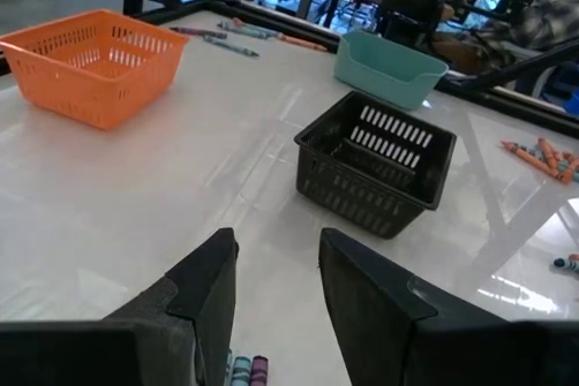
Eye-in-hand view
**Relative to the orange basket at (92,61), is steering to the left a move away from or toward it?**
Toward.

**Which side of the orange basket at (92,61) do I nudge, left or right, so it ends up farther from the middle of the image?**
Right.

